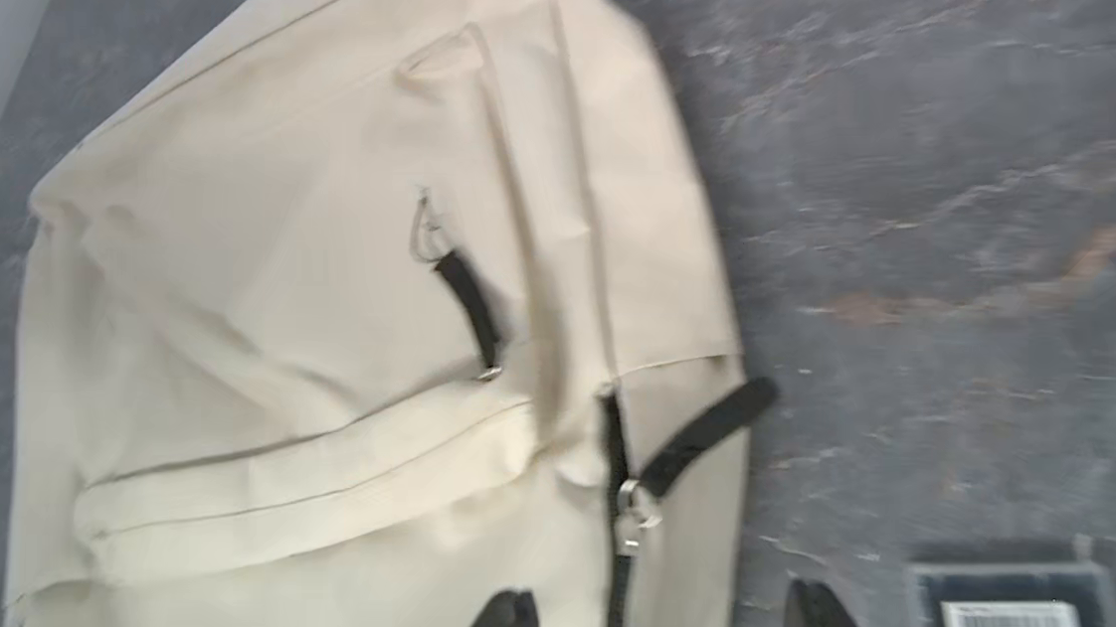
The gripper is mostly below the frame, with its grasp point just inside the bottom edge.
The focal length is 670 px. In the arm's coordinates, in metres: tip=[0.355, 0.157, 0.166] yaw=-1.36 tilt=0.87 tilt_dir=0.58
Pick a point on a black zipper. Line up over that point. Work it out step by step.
Black zipper: pixel (635, 496)
Spot straight below the gripper: (839, 542)
Error right in the image ≈ -0.049 m
Error up in the image ≈ 0.015 m
Image right, in the arm's axes = (cos(yaw), sin(yaw)) = (cos(-1.36), sin(-1.36)) = (0.209, -0.978)
Image up, in the arm's axes = (-sin(yaw), cos(yaw)) = (0.978, 0.209)
Move = error right * image right + error up * image up = -0.049 * (0.209, -0.978) + 0.015 * (0.978, 0.209) = (0.004, 0.051) m
Target = tip + move = (0.355, 0.157) + (0.004, 0.051) = (0.359, 0.208) m
Distance to move = sqrt(0.004^2 + 0.051^2) = 0.051 m
Already lined up (within 0.02 m)? 0.051 >= 0.02, so no
